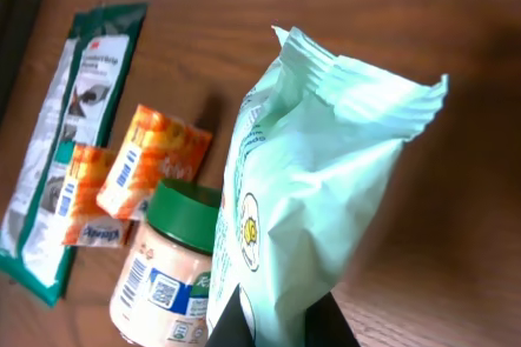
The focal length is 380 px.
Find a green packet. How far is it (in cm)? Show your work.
Pixel: (78, 113)
Edges: (23, 283), (105, 5)
Apparent size = sqrt((105 - 23)**2 + (283 - 5)**2) = 290 px
Physical size ~ 29.8 cm
Depth = focal length * physical size / apparent size = 380 * 29.8 / 290 = 39.0 cm
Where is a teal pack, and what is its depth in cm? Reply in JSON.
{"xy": [282, 238], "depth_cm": 7.2}
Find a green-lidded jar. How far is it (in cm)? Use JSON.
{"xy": [158, 301], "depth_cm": 19.3}
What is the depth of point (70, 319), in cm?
33.5
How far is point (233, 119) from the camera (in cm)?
27.5
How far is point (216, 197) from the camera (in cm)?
22.7
